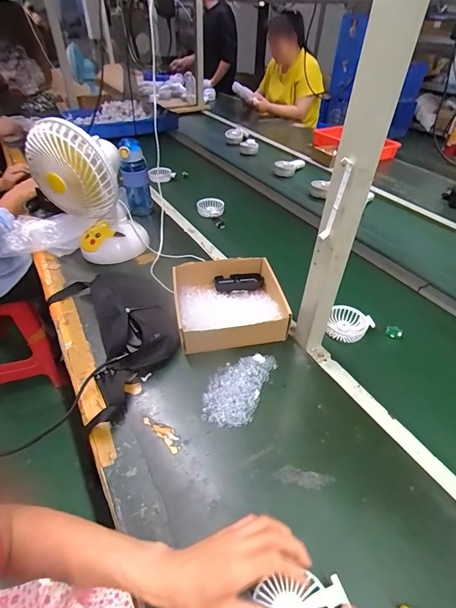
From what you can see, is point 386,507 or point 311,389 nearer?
point 386,507

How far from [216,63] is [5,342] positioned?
2.212 meters

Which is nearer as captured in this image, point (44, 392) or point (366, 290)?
point (366, 290)

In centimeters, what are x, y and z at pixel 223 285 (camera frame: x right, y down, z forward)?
(-1.0, -4.1, 75.4)

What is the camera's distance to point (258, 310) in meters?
0.652

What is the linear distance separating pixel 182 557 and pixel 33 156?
745 millimetres

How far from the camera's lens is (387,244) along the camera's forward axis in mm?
1049

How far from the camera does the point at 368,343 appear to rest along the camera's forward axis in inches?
28.18

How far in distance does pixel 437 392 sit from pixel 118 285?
2.235 feet

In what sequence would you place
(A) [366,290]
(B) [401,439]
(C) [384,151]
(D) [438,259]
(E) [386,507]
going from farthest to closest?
(C) [384,151]
(D) [438,259]
(A) [366,290]
(B) [401,439]
(E) [386,507]

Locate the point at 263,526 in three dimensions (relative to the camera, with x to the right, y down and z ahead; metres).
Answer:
(0.037, 0.235, 0.357)

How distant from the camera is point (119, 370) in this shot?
58.3 centimetres

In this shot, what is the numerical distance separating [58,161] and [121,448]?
0.551 meters

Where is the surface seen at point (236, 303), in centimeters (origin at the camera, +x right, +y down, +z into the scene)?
(1.7, -0.1, 68.4)

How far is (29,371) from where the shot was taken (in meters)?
1.273

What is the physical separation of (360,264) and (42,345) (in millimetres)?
1144

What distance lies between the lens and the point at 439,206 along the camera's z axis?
1.272m

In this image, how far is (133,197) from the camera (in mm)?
1057

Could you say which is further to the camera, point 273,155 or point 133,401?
point 273,155

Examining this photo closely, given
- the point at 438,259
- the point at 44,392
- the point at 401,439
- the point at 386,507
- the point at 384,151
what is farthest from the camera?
the point at 384,151

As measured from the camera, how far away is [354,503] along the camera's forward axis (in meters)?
0.455

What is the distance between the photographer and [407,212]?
1.156m

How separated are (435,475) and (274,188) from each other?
1.168 metres
